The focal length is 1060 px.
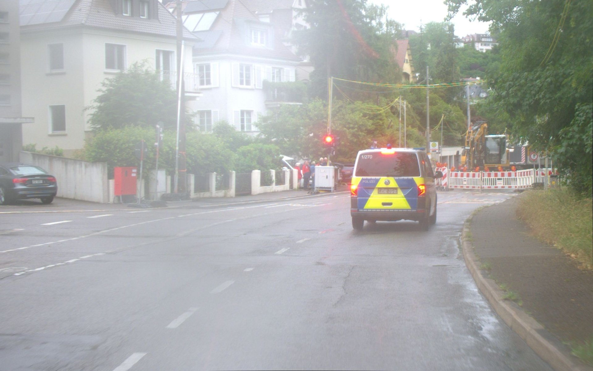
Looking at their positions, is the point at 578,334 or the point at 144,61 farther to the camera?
the point at 144,61

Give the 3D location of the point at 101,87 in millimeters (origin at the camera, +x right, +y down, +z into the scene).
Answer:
(-9442, -4547, 51771)

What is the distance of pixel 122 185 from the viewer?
37.2 meters

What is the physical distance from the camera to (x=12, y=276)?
1469 cm

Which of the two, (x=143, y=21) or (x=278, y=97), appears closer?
(x=143, y=21)

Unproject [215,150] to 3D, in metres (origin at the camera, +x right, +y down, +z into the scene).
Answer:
(-3.31, -1.32, 44.24)

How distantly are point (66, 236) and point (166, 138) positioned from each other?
17.2m

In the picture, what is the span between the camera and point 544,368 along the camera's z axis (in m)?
8.10

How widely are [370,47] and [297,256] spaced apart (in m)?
60.4

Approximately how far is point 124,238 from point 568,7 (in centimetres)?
1043

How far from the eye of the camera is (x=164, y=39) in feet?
183

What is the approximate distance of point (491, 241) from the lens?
770 inches

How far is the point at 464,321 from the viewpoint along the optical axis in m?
10.5

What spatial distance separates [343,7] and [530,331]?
70.0 m

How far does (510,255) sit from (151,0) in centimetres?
4220

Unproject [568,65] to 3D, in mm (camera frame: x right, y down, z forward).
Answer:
(5819, -2460, 22488)

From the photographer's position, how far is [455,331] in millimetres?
9911

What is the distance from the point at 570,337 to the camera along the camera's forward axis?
8785mm

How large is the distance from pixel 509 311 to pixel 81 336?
420cm

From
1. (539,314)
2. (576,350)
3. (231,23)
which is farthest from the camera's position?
(231,23)

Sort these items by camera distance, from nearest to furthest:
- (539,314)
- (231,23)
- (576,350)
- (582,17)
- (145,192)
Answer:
(576,350), (539,314), (582,17), (145,192), (231,23)

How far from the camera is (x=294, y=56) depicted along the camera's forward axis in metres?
74.0

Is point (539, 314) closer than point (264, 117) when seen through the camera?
Yes
